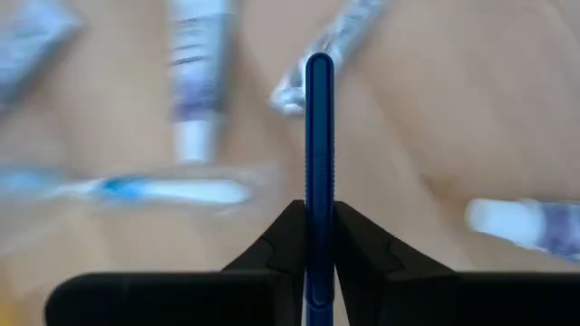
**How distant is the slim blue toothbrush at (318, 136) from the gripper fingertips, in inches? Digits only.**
1.3

